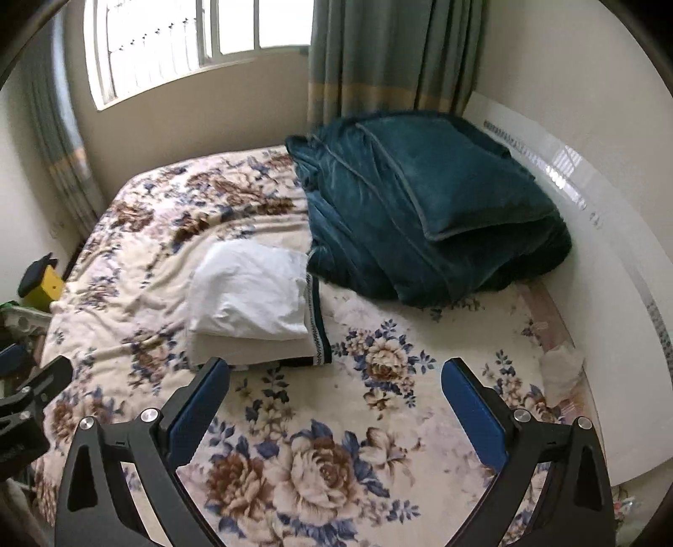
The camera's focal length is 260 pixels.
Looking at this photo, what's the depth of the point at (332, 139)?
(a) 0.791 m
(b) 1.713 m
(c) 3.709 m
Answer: a
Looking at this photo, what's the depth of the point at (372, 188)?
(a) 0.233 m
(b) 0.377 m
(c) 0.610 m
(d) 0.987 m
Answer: c
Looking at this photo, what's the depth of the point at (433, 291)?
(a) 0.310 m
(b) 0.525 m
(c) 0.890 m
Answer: b
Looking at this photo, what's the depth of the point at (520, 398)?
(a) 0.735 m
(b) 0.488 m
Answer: b
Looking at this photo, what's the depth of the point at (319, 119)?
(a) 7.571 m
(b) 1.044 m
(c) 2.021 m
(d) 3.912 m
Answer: b
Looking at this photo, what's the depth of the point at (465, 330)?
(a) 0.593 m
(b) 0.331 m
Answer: a
